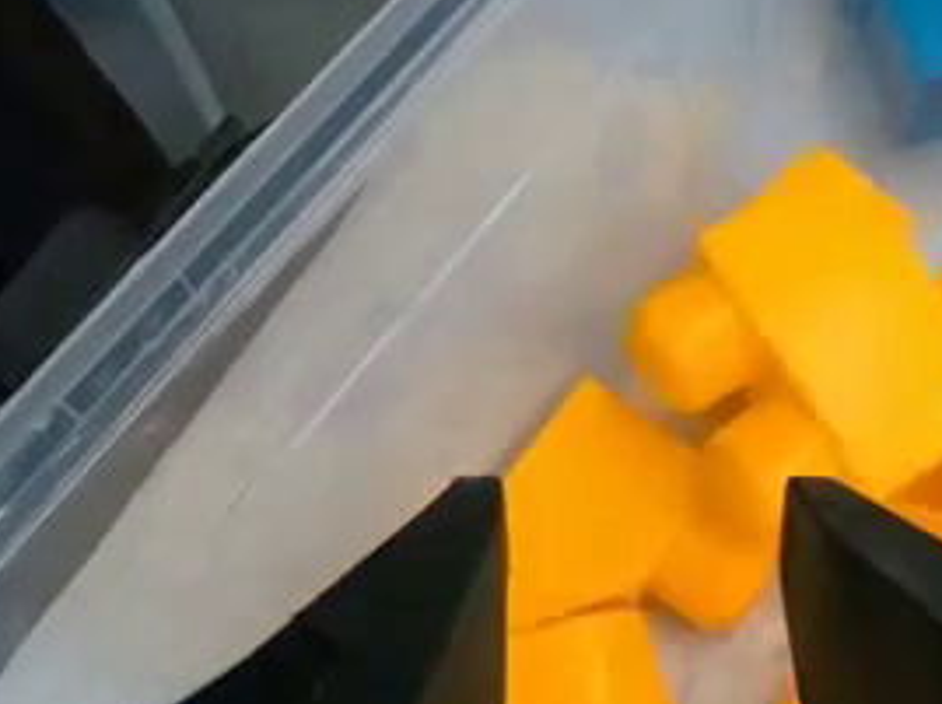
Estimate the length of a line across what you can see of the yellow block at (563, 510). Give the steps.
Actual size ≈ 4.0 cm
Endpoints: (511, 473), (654, 574)
Size in pixels = sqrt((654 - 511)^2 + (574 - 473)^2) = 175 px
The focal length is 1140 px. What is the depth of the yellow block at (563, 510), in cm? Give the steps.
Depth = focal length * actual size / size in pixels = 1140 * 4.0 / 175 = 26.1 cm
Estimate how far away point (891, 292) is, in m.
0.23
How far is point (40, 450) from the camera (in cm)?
15.4
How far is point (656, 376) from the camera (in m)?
0.24
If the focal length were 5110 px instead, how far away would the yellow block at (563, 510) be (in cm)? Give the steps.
Depth = focal length * actual size / size in pixels = 5110 * 4.0 / 175 = 116.8 cm
